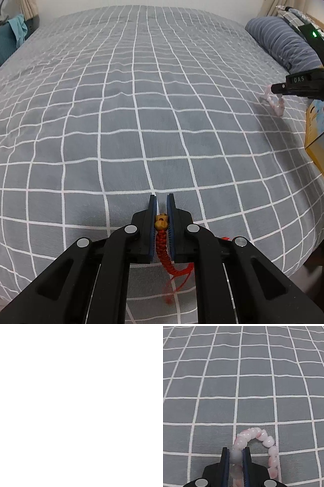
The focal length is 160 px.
ok so the spot at (x=253, y=462) and the spot at (x=300, y=364), which one is further away from the camera in this shot

spot at (x=300, y=364)

If I'm looking through this camera, how far away is the spot at (x=240, y=390)? Give it in millimeters. No need to be exact. Just the number.

212

Can you tell how far the spot at (x=248, y=384) is from the camera? Give it in millimeters. No need to be exact. Just the number.

218

